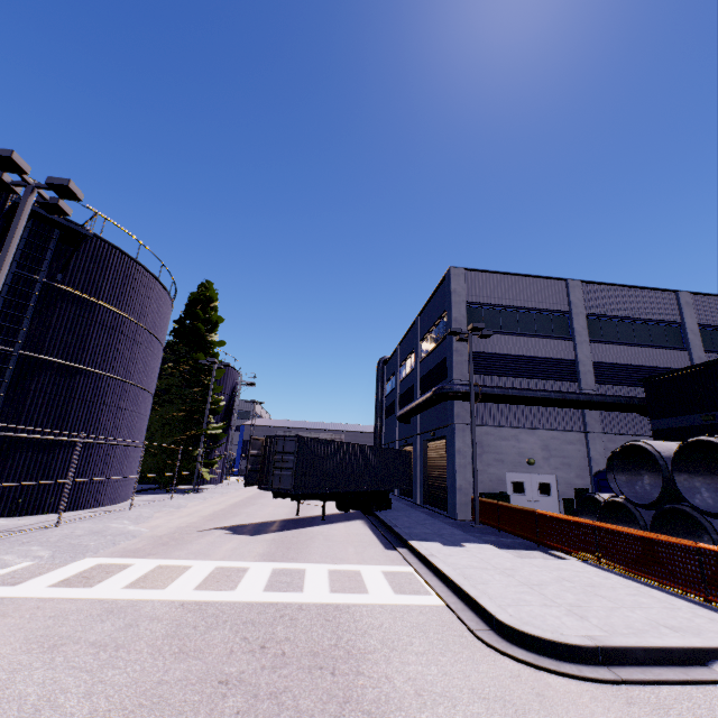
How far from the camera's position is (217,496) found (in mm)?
26000

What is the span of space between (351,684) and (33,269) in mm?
18255

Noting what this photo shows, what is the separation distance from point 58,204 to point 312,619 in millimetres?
13610

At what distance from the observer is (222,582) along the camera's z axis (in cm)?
789

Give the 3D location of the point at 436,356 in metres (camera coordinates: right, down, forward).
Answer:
(5.46, -0.20, 25.14)

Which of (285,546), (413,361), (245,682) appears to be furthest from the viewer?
(413,361)

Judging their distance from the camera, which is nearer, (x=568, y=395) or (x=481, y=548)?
(x=481, y=548)

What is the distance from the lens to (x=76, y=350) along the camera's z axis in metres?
15.8

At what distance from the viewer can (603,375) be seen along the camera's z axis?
22.4 m

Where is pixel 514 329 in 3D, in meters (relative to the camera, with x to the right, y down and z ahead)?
(9.86, -1.89, 22.78)

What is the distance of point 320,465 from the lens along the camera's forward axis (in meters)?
16.6

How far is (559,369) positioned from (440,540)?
1466 centimetres

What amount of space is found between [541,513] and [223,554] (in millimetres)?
10802

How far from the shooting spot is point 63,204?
1137cm

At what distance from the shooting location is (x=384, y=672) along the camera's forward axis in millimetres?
4766

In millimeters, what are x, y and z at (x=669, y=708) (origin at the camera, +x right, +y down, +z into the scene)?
(3736, 4209, 4324)

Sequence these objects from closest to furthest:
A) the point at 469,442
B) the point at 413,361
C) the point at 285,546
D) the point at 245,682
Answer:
the point at 245,682 < the point at 285,546 < the point at 469,442 < the point at 413,361

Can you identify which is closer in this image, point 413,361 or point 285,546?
point 285,546

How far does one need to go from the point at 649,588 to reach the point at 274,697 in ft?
28.6

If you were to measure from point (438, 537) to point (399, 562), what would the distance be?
125 inches

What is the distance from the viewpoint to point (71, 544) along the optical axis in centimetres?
1000

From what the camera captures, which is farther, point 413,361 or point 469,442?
point 413,361

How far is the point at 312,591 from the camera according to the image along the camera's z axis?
7633mm
